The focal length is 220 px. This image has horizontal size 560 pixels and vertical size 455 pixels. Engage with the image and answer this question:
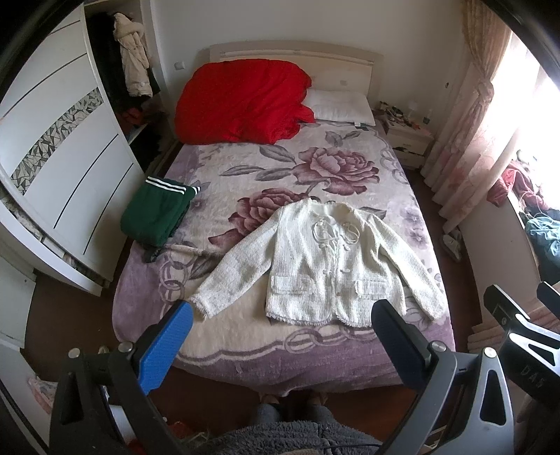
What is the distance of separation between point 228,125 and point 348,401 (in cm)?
168.5

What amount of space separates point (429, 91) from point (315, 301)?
6.448 ft

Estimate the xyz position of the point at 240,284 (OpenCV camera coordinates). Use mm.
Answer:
(-159, 162, 745)

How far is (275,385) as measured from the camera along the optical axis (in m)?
0.65

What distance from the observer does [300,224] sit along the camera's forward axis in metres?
0.88

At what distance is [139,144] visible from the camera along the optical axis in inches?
47.26

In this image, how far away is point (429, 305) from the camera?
28.13 inches

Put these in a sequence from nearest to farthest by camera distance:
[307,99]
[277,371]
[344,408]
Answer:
[277,371] → [344,408] → [307,99]

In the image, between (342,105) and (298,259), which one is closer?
(298,259)

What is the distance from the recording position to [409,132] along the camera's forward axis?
4.499 ft

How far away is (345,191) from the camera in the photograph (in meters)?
1.01

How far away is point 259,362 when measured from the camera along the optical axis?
2.078 ft

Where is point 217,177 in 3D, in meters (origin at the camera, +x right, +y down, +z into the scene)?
(-0.344, -0.310, 1.025)

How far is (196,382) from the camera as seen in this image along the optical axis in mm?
927

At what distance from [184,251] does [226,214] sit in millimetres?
244

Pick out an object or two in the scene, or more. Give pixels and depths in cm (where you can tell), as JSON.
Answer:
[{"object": "nightstand", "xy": [407, 139], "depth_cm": 143.5}, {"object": "red quilt", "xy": [242, 102], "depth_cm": 100.1}, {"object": "white pillow", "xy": [339, 106], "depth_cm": 125.7}, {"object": "white wardrobe", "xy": [66, 168]}, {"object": "white tweed jacket", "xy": [325, 265], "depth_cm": 79.9}]

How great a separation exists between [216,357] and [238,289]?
0.26 metres

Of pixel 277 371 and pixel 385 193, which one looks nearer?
pixel 277 371
